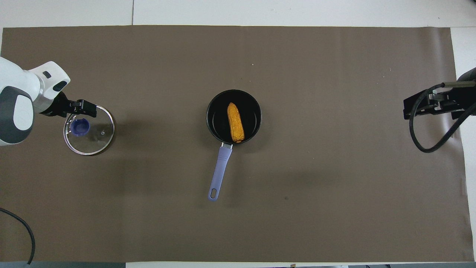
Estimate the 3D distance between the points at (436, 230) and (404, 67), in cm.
54.6
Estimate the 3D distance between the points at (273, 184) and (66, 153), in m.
0.692
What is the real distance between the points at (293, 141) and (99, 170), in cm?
64.8
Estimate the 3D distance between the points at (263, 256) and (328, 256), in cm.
20.8
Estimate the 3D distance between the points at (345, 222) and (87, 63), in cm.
101.7
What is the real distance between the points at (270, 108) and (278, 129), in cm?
7.8
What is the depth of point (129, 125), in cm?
85.3
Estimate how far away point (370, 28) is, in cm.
89.0
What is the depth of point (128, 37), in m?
0.891
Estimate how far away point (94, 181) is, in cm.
83.8
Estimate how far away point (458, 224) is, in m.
0.818
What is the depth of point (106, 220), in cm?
81.6
